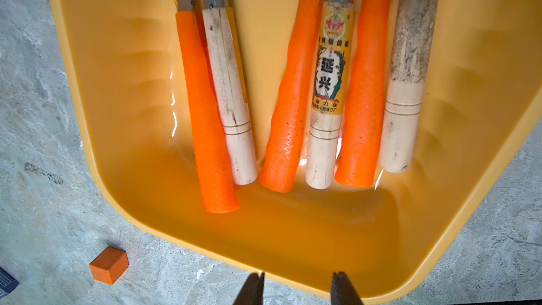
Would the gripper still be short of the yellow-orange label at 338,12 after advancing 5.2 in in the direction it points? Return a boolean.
false
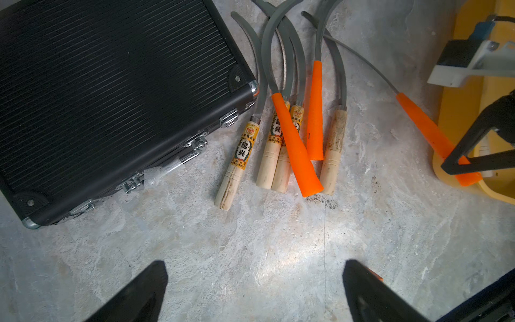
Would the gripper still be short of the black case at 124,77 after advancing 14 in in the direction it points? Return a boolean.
false
